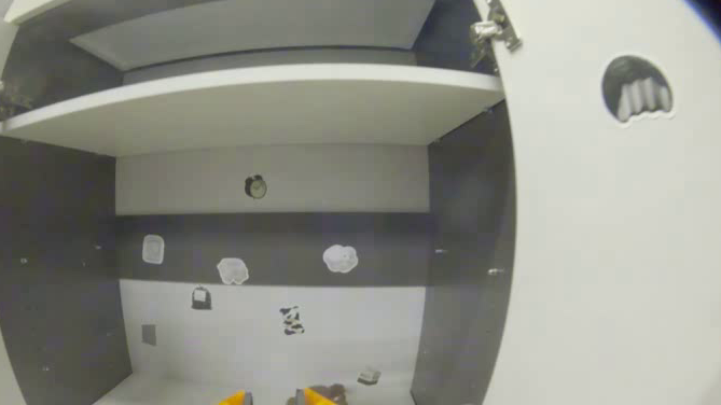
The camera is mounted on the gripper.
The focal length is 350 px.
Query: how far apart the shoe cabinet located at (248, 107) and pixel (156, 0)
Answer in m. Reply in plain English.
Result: The actual distance between the shoe cabinet located at (248, 107) and pixel (156, 0) is close to 0.20 m.
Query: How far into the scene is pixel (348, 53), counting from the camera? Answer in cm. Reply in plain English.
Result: The camera is separated from pixel (348, 53) by 51 cm.
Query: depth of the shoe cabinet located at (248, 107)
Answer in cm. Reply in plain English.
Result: Along the camera's viewing axis, the shoe cabinet located at (248, 107) is 30 cm out.
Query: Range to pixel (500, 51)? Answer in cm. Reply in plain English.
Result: Relative to the camera, pixel (500, 51) sits at a depth of 22 cm.
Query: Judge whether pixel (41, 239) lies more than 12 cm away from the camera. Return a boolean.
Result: True
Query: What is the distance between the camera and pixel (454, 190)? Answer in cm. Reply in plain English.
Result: In camera coordinates, pixel (454, 190) has a depth of 40 cm.
